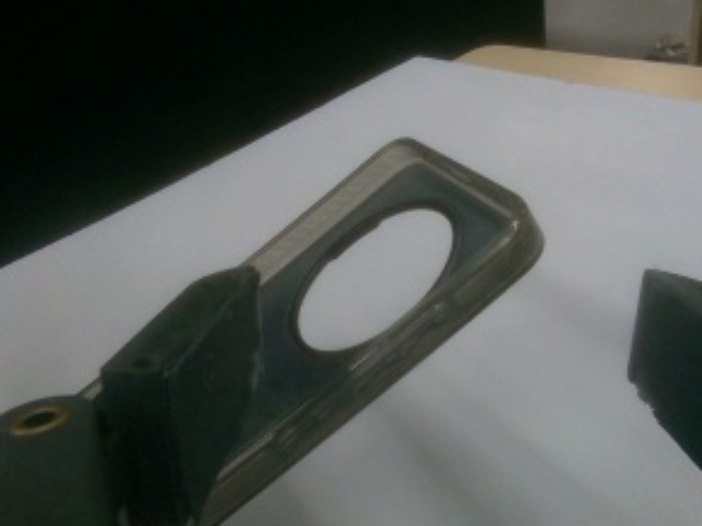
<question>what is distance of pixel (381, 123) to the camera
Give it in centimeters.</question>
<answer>Maybe 43.3 cm.</answer>
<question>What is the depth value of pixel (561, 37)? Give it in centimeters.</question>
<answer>That's 214.6 cm.</answer>
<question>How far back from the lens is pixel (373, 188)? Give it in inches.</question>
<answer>I'd say 6.5 in.</answer>
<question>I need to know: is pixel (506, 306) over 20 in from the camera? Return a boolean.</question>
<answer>False</answer>
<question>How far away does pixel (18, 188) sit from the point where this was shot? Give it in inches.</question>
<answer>That's 31.5 in.</answer>
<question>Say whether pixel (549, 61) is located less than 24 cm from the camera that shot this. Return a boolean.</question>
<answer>False</answer>
